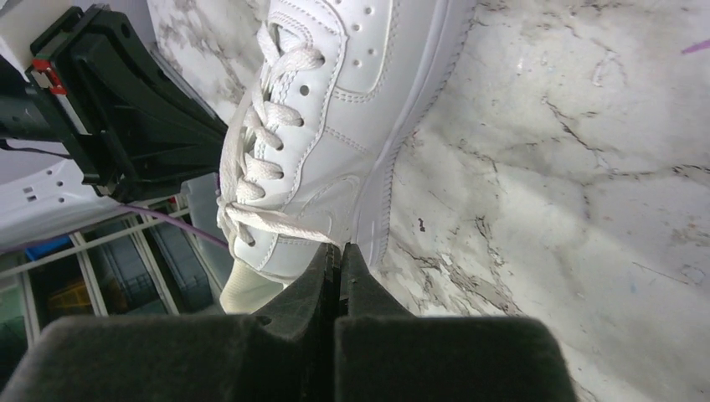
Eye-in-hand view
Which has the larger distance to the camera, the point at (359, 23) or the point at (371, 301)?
the point at (359, 23)
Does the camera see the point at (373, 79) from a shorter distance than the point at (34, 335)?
yes
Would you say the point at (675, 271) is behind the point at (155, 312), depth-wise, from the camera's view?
no
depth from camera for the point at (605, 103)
12.9 centimetres
